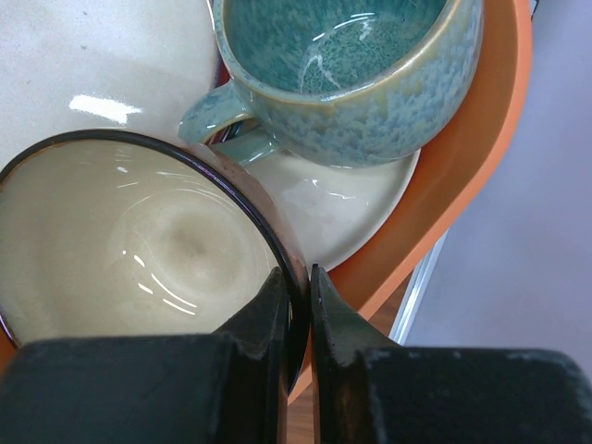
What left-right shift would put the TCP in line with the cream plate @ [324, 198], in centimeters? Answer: 1.3 centimeters right
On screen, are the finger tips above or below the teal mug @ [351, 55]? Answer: Below
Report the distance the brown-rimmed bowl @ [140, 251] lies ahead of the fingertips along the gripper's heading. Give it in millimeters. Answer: 19 millimeters
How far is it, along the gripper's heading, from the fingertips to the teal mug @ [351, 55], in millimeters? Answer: 117 millimeters
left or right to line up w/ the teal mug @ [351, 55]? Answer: Right
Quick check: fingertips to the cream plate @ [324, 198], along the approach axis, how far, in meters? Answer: 0.061 meters
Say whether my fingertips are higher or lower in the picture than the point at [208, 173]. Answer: Lower
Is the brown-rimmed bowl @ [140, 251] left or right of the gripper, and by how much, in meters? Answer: 0.076 meters left
